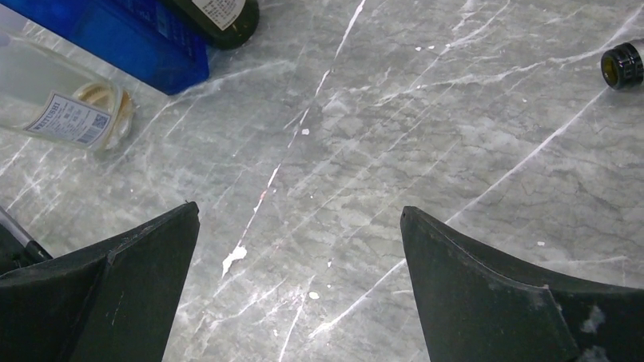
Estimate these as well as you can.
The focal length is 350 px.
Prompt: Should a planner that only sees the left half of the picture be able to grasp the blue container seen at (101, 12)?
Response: yes

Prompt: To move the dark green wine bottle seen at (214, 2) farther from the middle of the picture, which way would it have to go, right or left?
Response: left

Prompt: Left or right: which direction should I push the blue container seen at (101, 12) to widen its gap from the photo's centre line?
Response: left

